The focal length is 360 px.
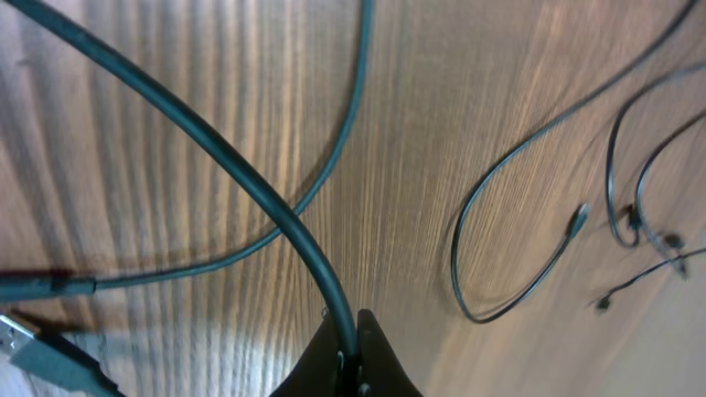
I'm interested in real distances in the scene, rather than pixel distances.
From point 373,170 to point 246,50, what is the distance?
7.8 cm

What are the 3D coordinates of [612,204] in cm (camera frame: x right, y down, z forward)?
(21.6, 0.4, 29.5)

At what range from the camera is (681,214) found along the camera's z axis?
0.380 m

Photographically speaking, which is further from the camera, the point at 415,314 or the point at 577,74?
the point at 415,314

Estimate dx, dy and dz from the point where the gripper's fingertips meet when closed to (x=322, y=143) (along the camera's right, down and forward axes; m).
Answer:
(-0.013, -0.058, 0.060)

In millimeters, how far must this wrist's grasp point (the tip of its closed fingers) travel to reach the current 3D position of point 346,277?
104

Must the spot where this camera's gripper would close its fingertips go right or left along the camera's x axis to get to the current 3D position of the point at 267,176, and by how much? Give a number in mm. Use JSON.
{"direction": "left", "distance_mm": 36}

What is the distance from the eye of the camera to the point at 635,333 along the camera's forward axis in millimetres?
506

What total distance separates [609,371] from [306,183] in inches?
24.51

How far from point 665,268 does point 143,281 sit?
0.562 metres

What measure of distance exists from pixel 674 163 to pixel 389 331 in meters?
0.299

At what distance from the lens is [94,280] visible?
5.46 inches

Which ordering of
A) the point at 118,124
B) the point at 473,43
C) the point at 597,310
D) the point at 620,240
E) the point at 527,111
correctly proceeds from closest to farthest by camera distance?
the point at 118,124 < the point at 473,43 < the point at 527,111 < the point at 620,240 < the point at 597,310

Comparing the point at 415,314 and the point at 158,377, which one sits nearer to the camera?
the point at 158,377

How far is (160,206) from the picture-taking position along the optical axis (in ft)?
0.452

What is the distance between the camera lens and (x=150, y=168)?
0.130 meters

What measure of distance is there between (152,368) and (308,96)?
0.149m

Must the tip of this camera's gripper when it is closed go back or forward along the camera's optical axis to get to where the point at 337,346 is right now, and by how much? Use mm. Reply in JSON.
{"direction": "back", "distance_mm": 25}

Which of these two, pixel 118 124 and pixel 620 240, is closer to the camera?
pixel 118 124

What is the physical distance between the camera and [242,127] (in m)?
0.138

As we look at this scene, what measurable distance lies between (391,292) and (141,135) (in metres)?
0.160

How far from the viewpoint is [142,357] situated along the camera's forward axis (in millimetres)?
166

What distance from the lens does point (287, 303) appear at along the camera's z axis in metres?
0.189

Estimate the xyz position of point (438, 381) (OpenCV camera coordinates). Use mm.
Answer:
(73, 156, 306)

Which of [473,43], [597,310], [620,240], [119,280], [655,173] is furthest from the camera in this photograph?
[597,310]

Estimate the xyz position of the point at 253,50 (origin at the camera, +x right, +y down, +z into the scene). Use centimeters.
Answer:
(-3.6, -5.3, 12.7)

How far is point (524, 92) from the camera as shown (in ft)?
0.639
